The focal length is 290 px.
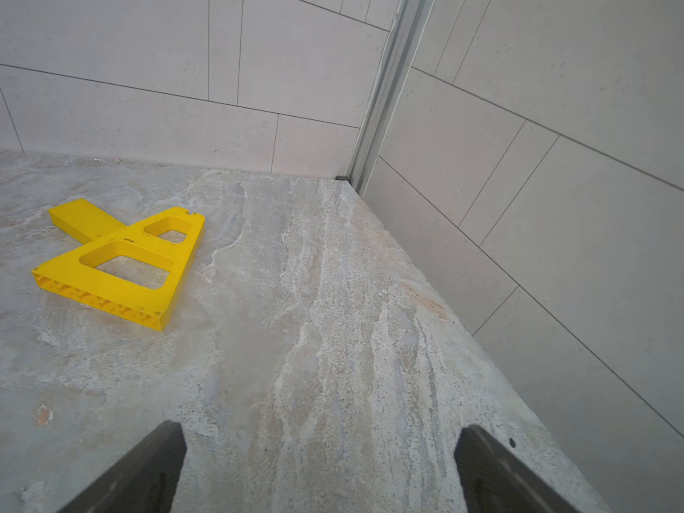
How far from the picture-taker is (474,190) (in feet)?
1.18

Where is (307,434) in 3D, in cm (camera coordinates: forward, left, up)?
(18.9, 2.4, -11.3)

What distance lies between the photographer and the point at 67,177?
0.32 meters

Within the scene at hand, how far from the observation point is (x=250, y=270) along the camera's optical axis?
0.29 m

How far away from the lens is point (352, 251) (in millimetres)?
373

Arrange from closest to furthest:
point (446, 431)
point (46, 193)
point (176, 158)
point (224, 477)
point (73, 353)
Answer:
point (224, 477)
point (73, 353)
point (446, 431)
point (46, 193)
point (176, 158)

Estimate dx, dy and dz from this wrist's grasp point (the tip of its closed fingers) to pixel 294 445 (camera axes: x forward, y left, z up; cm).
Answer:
(8.9, 2.5, -6.1)

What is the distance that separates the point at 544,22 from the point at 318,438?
0.39m

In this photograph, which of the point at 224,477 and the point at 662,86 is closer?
the point at 224,477

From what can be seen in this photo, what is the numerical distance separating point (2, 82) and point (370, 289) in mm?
464

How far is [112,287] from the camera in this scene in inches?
8.17

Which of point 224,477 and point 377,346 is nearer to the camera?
point 224,477

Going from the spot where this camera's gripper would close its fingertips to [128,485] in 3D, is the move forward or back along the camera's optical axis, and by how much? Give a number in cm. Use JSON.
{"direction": "back", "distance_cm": 3.2}

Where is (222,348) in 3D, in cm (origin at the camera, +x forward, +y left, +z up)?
(21.7, 9.5, -6.8)

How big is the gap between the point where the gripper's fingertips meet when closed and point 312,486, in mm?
106

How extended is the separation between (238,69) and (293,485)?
442 millimetres

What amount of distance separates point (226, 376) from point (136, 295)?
92mm

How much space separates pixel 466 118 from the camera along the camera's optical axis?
14.46 inches

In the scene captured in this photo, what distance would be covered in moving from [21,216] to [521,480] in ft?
1.35

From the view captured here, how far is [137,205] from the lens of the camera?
0.32 metres

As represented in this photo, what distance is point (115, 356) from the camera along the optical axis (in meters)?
0.19

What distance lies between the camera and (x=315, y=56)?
0.42 m

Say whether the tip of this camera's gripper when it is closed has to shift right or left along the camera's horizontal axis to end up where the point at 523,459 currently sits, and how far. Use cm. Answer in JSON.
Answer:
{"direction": "right", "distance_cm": 14.3}

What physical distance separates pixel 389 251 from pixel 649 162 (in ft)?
0.79

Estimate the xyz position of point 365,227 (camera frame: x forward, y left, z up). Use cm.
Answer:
(43.4, -3.2, 3.8)

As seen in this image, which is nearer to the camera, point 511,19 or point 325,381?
point 325,381

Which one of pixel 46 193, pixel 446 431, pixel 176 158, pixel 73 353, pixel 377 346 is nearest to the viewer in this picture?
pixel 73 353
